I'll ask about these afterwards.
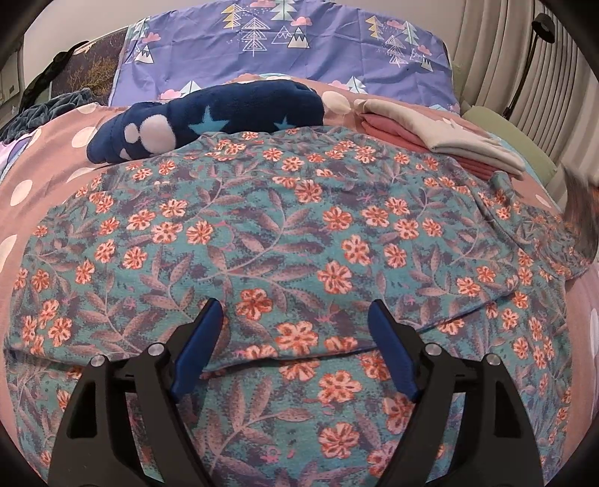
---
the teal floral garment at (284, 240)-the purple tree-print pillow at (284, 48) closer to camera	the teal floral garment
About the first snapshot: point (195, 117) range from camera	23.3 centimetres
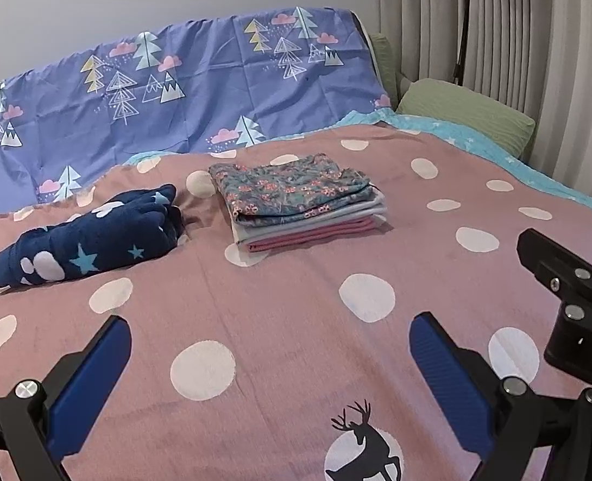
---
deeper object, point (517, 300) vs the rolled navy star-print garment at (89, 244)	the rolled navy star-print garment at (89, 244)
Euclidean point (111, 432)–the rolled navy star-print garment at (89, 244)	31.5 centimetres
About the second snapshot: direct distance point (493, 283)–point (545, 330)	9.2 centimetres
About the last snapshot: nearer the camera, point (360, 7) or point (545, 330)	point (545, 330)
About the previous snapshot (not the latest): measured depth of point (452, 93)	72.3 centimetres
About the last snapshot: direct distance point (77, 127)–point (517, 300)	117.3 centimetres
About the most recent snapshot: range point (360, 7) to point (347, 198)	132.4 centimetres
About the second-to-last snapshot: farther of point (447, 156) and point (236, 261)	point (447, 156)
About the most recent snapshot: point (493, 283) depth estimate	35.6 centimetres
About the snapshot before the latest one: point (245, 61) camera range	60.4 centimetres
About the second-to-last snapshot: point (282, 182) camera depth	16.3 centimetres
